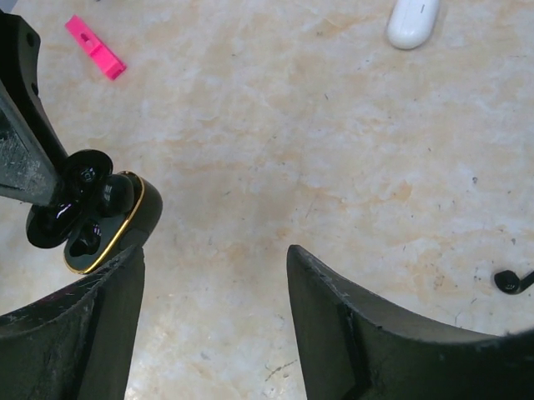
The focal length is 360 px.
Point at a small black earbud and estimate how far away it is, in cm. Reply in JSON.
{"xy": [115, 204], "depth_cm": 16.3}
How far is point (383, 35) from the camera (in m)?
0.376
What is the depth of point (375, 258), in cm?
30.8
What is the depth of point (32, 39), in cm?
21.2
